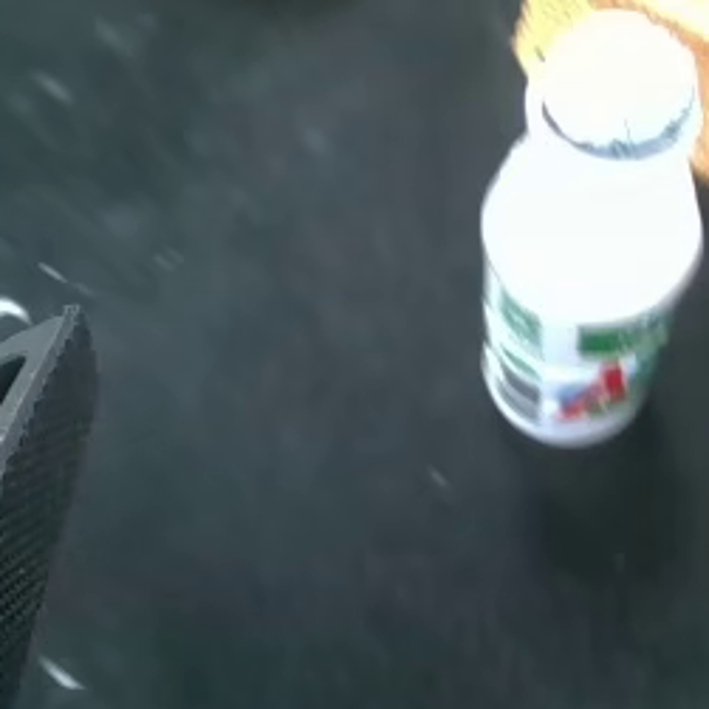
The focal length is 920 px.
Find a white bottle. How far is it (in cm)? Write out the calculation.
Position in the image: (594, 224)
Endpoints: (484, 228), (699, 228)
Size in the image = 699 - 484 = 215 px
True size: about 4.9 cm
Distance = focal length * true size / size in the image = 920 * 4.9 / 215 = 21.0 cm
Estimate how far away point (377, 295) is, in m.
0.33
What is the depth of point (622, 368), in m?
0.24
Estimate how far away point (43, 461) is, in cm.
10.9
